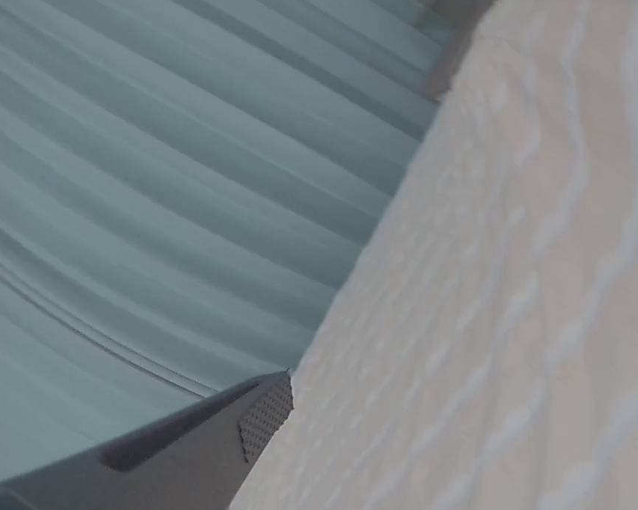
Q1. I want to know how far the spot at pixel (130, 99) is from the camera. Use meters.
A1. 1.249

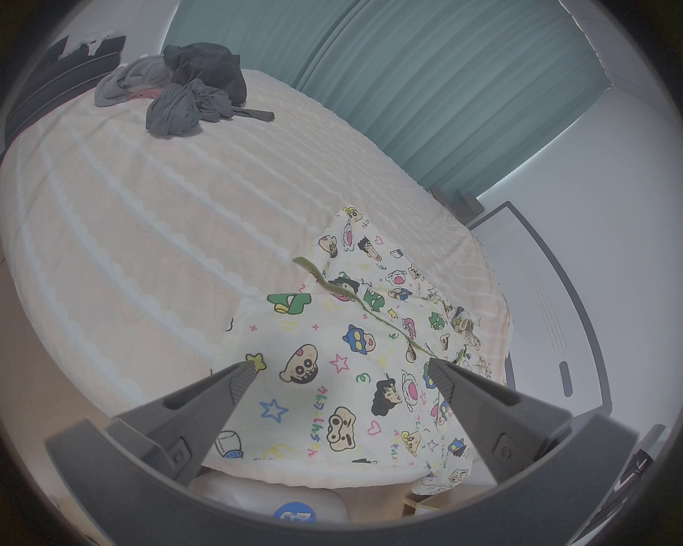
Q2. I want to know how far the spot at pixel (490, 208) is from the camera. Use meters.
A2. 1.200

